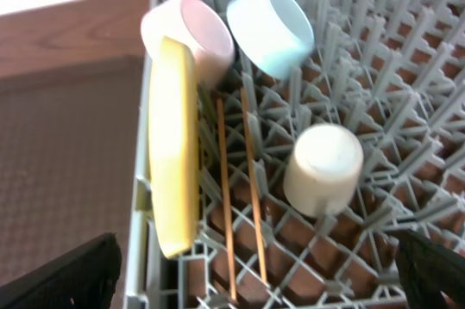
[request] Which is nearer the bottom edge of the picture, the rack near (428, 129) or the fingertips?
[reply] the fingertips
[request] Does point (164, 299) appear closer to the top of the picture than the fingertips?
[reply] no
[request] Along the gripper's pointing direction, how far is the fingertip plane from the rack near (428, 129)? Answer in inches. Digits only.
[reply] 9.6
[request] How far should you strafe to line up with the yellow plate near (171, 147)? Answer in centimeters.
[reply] left by 4.9
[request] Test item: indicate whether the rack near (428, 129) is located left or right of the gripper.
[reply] right
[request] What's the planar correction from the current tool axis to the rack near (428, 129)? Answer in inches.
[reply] right by 8.2, then down by 1.6
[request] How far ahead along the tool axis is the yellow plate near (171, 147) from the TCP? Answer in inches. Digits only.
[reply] 3.2
